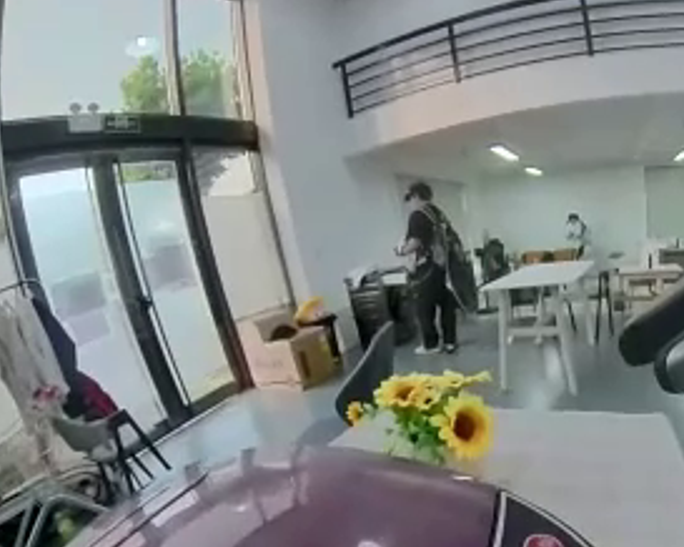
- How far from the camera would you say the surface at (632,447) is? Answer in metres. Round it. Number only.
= 0.41
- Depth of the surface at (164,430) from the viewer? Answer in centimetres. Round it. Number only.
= 332
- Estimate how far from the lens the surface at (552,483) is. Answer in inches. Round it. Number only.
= 16
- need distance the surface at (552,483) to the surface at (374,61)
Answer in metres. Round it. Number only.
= 5.55
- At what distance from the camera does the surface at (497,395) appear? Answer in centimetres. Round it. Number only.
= 233
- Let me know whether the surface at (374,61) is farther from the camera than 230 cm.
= yes
